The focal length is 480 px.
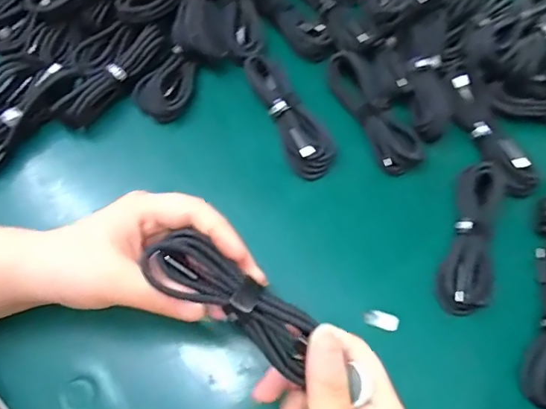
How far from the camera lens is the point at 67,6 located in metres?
0.398

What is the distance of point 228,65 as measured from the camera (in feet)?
1.306

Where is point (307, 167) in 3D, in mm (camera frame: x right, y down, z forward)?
(27, -28, 372)

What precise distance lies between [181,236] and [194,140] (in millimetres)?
158

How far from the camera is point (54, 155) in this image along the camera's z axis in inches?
15.18

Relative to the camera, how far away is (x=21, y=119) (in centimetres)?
37.1

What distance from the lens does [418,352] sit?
1.135ft

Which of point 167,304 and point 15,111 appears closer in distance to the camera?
point 167,304

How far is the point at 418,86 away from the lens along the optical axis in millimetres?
382

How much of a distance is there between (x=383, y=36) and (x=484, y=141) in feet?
0.399

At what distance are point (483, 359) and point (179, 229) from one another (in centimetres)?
23.1

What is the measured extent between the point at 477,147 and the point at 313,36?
0.161m

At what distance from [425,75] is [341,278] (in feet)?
0.584

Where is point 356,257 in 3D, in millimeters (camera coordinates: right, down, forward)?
(63, 40, 362)

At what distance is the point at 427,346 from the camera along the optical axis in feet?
1.134

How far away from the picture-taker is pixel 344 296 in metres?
0.359

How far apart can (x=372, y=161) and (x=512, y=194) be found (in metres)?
0.108

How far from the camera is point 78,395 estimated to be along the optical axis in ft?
1.050

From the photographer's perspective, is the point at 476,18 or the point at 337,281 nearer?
the point at 337,281

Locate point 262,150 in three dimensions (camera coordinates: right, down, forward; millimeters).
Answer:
(-8, -43, 383)

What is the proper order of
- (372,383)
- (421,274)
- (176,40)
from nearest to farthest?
(372,383) < (421,274) < (176,40)

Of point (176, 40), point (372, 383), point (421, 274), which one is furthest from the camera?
point (176, 40)

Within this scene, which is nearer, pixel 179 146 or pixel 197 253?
pixel 197 253
